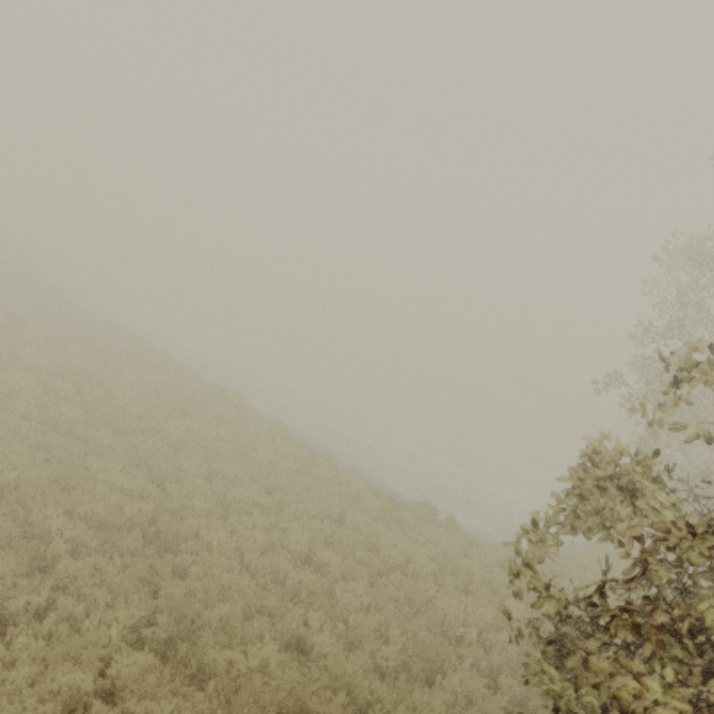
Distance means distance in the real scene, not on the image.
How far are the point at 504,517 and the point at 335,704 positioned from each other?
1210 cm

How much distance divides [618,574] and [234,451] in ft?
36.2

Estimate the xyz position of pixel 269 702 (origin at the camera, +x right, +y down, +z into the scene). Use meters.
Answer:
(-1.09, 4.33, 6.70)

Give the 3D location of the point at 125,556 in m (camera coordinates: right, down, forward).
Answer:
(-3.58, 3.14, 8.76)

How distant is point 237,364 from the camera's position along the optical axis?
26.6 meters

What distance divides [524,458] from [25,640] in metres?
25.4

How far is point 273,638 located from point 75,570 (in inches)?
118

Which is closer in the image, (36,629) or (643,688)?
(643,688)

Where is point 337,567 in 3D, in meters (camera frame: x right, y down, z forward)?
(-0.36, 4.03, 10.44)

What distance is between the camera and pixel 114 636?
23.1ft

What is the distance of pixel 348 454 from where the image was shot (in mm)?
18668

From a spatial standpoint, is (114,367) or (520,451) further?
(520,451)

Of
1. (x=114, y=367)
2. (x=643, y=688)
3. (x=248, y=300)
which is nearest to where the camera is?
(x=643, y=688)

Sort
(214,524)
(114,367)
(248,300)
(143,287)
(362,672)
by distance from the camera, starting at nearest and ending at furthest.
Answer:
(362,672)
(214,524)
(114,367)
(143,287)
(248,300)

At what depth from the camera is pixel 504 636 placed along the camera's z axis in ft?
30.7

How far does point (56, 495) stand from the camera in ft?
31.2

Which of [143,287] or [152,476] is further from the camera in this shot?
[143,287]

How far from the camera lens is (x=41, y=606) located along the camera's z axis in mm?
7379

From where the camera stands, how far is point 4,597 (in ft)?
23.9

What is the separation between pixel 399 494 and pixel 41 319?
44.4ft
